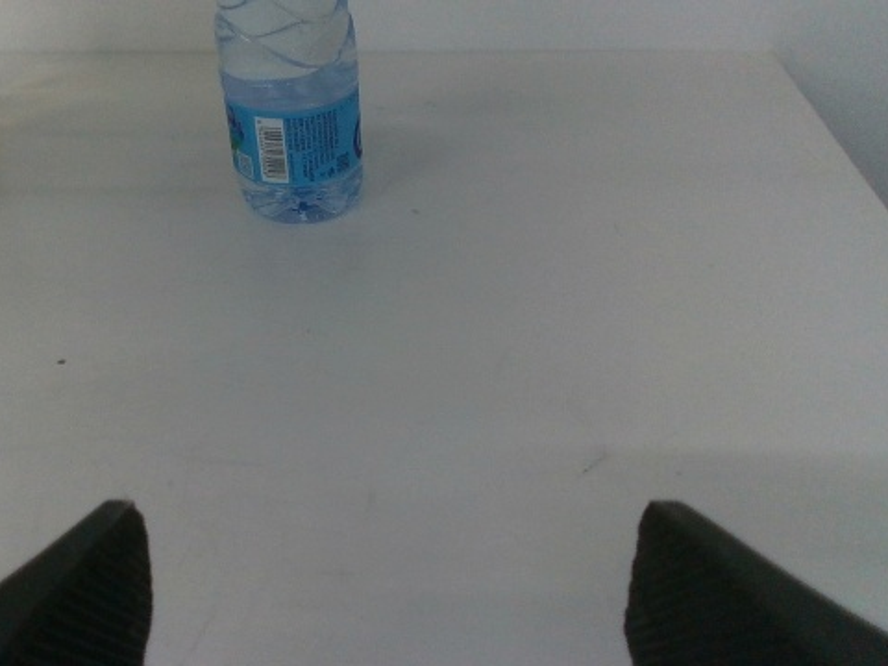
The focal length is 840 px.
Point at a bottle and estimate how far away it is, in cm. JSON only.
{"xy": [283, 37], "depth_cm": 36.5}
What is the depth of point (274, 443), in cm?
30.2
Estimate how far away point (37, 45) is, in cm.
62.1
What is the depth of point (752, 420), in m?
0.298
